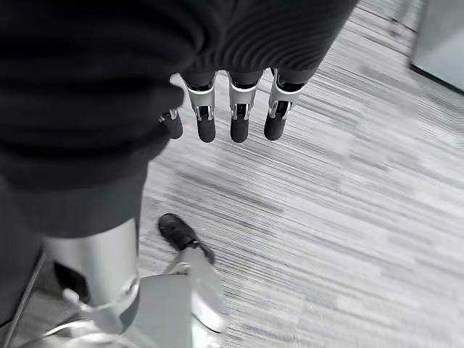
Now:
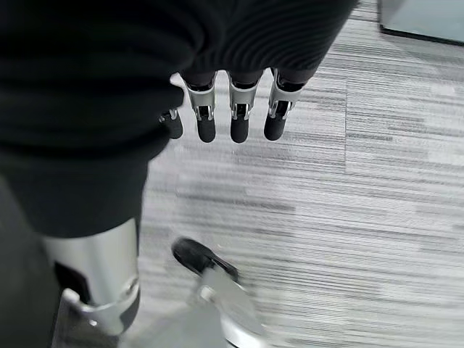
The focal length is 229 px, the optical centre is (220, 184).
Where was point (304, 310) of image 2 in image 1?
[266, 303]
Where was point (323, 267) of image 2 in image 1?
[293, 270]
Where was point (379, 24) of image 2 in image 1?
[410, 59]
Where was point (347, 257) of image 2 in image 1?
[317, 265]
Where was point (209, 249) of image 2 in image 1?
[193, 231]
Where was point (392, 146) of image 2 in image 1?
[386, 177]
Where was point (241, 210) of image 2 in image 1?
[233, 200]
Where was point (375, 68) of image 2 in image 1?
[393, 100]
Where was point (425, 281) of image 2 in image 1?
[377, 303]
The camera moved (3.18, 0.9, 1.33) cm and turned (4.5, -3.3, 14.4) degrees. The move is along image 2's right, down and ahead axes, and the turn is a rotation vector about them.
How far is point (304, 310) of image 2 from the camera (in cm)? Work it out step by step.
Same point in image 1: (266, 303)
Lens distortion: small
Without the rotation = (266, 303) rotated by (-4.5, 3.3, -14.4) degrees = (315, 311)
Shift in x = 315 − 304 = 11 px
Pixels from centre = 315 − 220 = 95 px
Depth = (focal length × move right − pixels from centre × move ahead) ÷ shift = (229 × 3.18 − 95 × 1.33) ÷ 11 = (728.22 − 126.35) ÷ 11 = 601.87 ÷ 11 = 54.7 cm
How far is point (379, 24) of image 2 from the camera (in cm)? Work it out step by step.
Same point in image 1: (410, 59)
Lens distortion: small
Without the rotation = (410, 59) rotated by (-4.5, 3.3, -14.4) degrees = (388, 32)
Shift in x = 388 − 379 = 9 px, too small to triangulate
Depth by eye ≈ 69.5 cm
